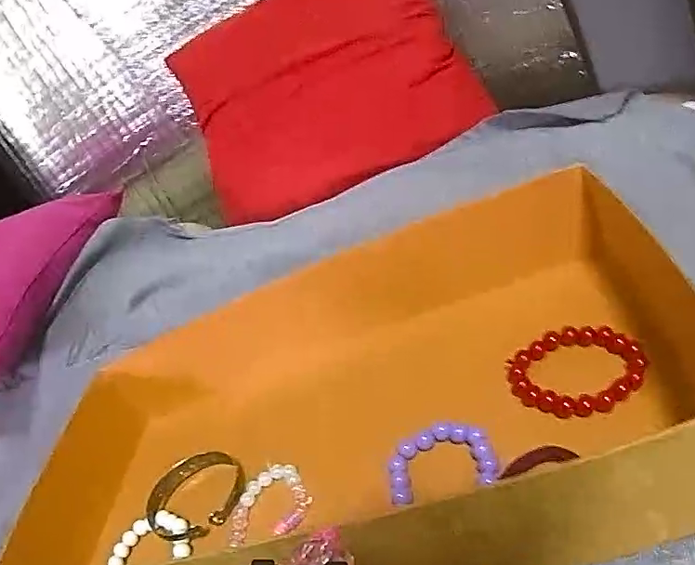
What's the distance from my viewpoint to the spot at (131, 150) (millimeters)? 979 millimeters
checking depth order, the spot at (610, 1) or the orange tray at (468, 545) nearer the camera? the orange tray at (468, 545)
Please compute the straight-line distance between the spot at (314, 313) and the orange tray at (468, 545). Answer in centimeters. 21 centimeters
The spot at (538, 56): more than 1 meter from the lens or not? no
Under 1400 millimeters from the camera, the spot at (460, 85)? yes
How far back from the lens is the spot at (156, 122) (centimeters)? 95 centimeters
